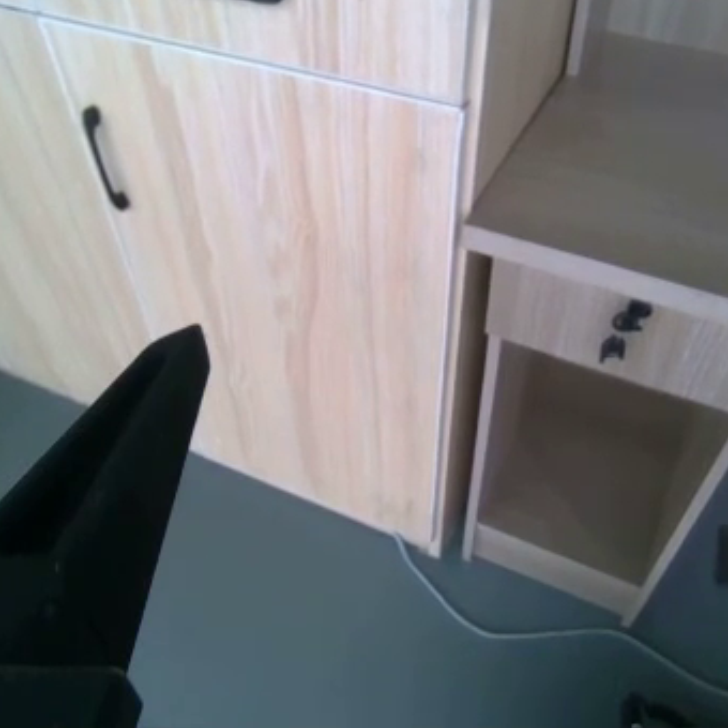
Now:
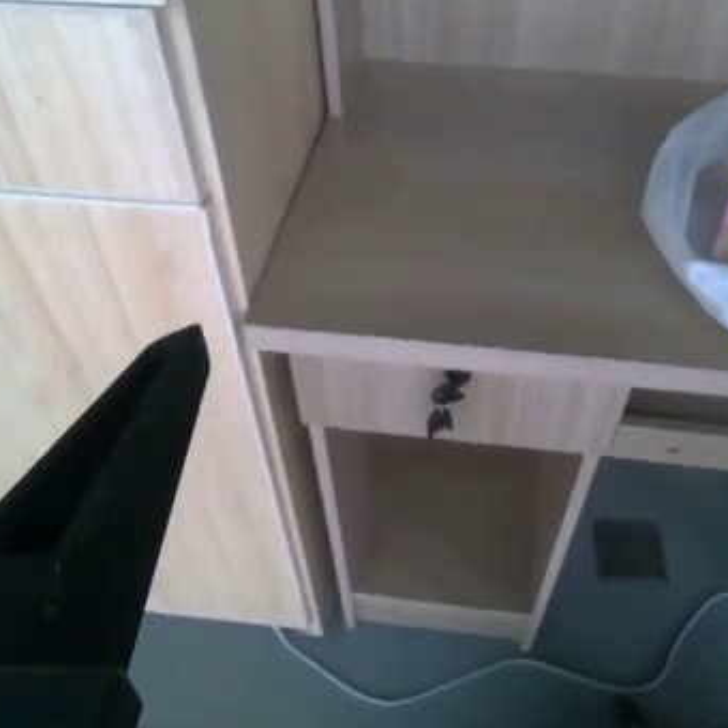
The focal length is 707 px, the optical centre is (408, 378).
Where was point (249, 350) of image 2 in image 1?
[460, 248]
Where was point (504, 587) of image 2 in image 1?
[618, 554]
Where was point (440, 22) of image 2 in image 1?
[686, 6]
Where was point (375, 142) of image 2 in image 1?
[603, 102]
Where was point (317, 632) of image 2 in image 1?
[435, 554]
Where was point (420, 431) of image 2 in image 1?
[591, 357]
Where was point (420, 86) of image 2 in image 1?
[654, 63]
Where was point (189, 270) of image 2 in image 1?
[433, 165]
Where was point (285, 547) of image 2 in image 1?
[434, 453]
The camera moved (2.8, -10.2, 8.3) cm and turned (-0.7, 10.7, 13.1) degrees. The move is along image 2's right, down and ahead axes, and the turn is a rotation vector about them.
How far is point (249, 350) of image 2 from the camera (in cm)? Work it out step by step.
Match in image 1: (460, 248)
Lens distortion: small
Without the rotation = (460, 248) rotated by (0.7, -10.7, -13.1) degrees = (296, 245)
Parallax in y = 245 − 350 = -105 px
Pixels from centre = 245 − 378 = -133 px
Depth = (focal length × move down − pixels from centre × move ahead) ÷ parallax = (707 × (-10.2) − (-133) × 8.3) ÷ (-105) = (-7211.4 − (-1103.9)) ÷ (-105) = -6107.5 ÷ (-105) = 58.2 cm
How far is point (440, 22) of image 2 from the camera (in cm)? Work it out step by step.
Match in image 1: (686, 6)
Lens distortion: small
Without the rotation = (686, 6) rotated by (0.7, -10.7, -13.1) degrees = (458, -26)
Parallax in y = -26 − 22 = -48 px
Pixels from centre = -26 − 378 = -404 px
Depth = (focal length × move down − pixels from centre × move ahead) ÷ parallax = (707 × (-10.2) − (-404) × 8.3) ÷ (-48) = (-7211.4 − (-3353.2)) ÷ (-48) = -3858.2 ÷ (-48) = 80.4 cm
